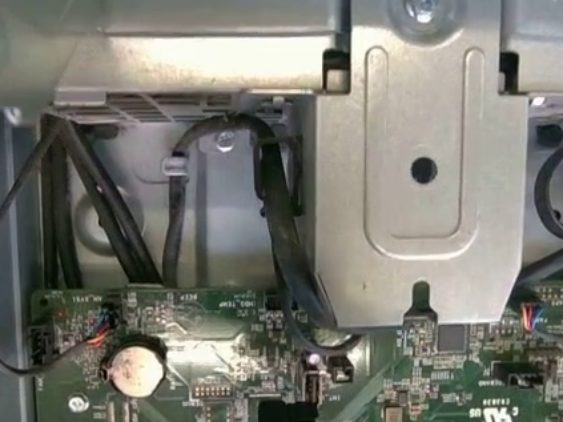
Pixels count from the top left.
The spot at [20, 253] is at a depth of 18.8 cm.
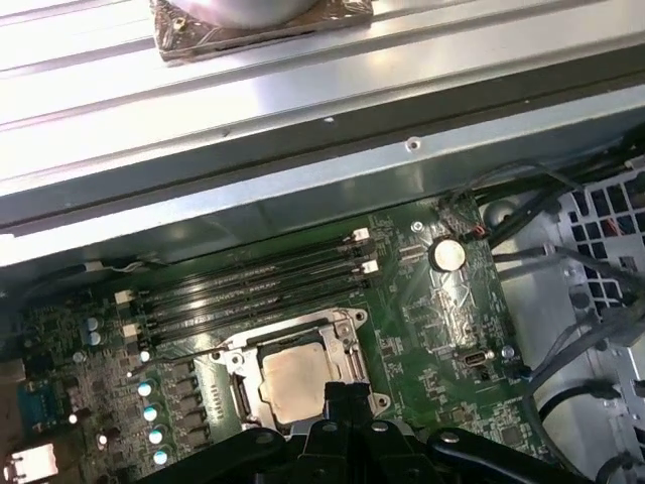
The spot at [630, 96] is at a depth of 11.8 cm.
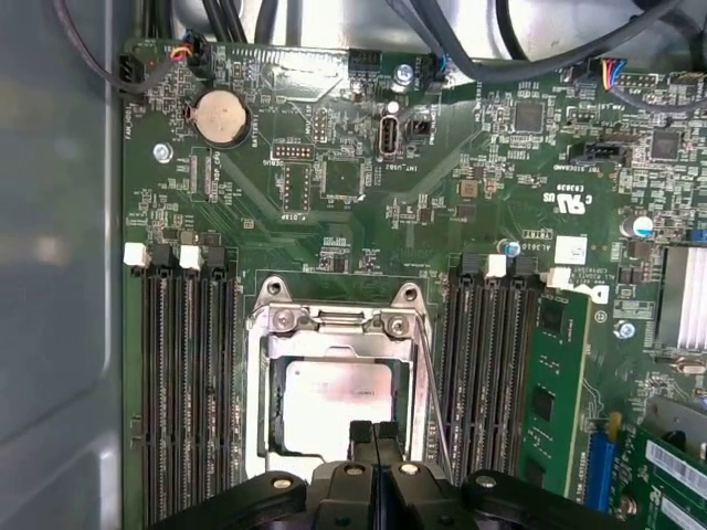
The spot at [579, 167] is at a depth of 17.9 cm.
